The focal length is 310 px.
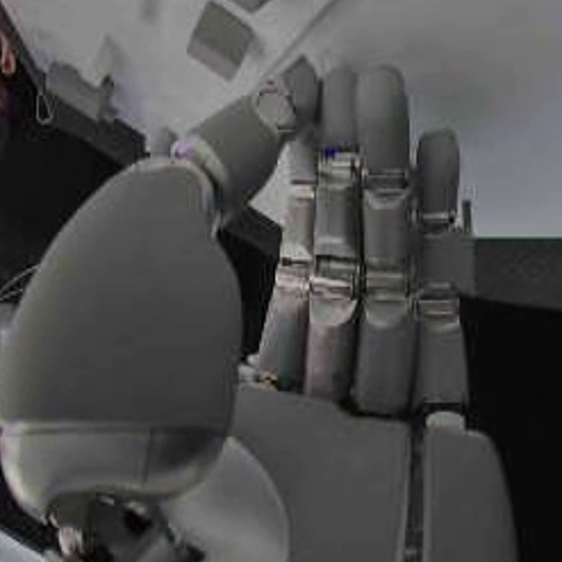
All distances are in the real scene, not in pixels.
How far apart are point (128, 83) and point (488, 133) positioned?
239 millimetres

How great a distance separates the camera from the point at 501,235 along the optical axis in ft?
0.536

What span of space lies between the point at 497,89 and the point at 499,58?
0.012 metres

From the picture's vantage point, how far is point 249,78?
0.133 m

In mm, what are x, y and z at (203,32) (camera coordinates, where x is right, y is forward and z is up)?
(-27, 93, 70)

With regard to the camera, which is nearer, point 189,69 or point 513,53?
point 513,53

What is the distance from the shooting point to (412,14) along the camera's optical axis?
0.257 ft

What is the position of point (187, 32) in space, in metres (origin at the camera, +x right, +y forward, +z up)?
(-0.043, 0.120, 0.092)

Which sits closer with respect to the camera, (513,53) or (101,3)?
(513,53)

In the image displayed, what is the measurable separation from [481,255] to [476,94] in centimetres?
13.9

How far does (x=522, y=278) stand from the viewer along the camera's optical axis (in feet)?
0.673

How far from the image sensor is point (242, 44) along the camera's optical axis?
9.9cm

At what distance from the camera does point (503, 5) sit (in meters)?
0.061

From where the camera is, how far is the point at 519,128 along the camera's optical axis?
95 millimetres

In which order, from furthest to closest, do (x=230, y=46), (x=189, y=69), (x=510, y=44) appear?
(x=189, y=69) → (x=230, y=46) → (x=510, y=44)

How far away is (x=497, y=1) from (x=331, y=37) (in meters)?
0.060

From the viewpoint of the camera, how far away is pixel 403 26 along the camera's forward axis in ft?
0.274

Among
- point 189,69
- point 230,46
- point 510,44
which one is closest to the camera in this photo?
point 510,44

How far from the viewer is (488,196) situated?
0.141 meters

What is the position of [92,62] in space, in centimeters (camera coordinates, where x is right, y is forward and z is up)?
(-12.4, 15.6, 11.2)

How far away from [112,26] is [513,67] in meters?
0.194

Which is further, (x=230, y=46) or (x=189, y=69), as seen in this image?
(x=189, y=69)
